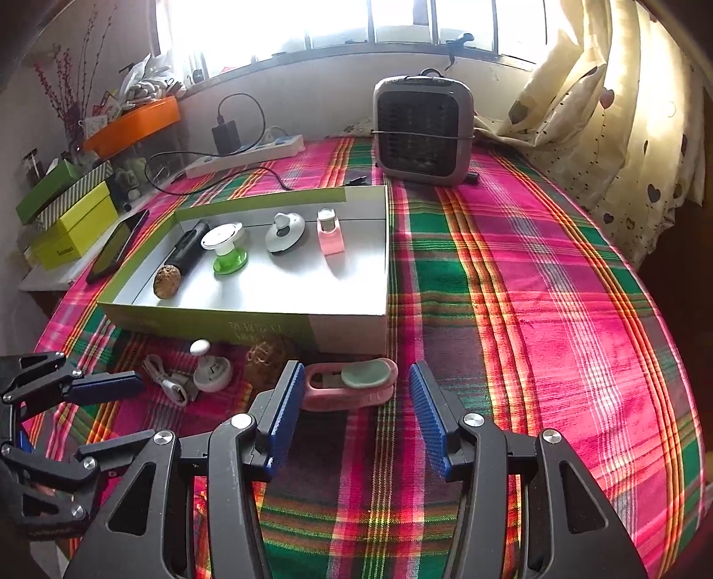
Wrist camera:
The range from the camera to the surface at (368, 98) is 47.2 centimeters.
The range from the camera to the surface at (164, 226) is 24.1 centimeters.
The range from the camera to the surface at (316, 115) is 50.8 centimeters.
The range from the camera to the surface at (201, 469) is 6.2 centimeters.
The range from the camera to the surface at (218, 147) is 44.0 centimeters.
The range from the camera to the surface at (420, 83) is 21.8 centimeters.
